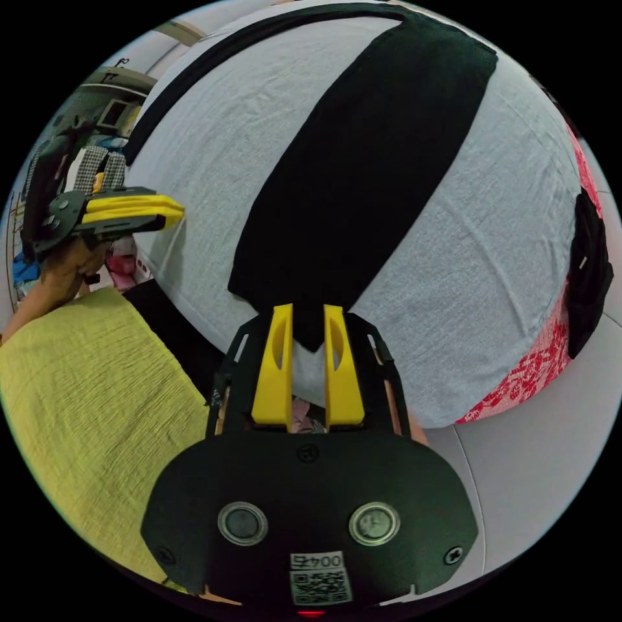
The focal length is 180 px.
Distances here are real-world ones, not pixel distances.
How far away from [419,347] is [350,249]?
0.460ft

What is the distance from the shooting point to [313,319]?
0.677ft

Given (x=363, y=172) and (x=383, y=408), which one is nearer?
(x=383, y=408)

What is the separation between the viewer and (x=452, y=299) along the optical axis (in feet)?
0.543

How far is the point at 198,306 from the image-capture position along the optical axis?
0.237m

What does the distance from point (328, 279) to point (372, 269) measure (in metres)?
0.048

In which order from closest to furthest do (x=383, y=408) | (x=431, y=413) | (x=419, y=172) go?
(x=383, y=408) → (x=419, y=172) → (x=431, y=413)

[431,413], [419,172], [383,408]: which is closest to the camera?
[383,408]

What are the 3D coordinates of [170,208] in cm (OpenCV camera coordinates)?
(-18.0, -13.9, 16.6)

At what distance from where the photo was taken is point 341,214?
163 mm

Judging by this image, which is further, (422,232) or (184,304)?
(184,304)

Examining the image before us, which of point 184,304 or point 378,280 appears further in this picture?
point 184,304

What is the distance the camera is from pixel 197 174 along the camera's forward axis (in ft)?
0.566

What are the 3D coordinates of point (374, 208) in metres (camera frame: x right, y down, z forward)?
(0.064, -0.107, 0.155)

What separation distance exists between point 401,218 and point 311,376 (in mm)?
217

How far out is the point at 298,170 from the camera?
0.155 m

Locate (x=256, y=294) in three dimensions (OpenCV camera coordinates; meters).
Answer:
(-0.064, -0.026, 0.209)

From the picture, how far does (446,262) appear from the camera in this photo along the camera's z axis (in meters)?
0.156

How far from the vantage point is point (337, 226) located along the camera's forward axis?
16.8 centimetres

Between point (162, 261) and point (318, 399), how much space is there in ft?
1.080

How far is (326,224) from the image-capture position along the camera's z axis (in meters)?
0.170

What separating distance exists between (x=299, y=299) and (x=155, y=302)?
0.827 feet

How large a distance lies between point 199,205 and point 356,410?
0.909 ft
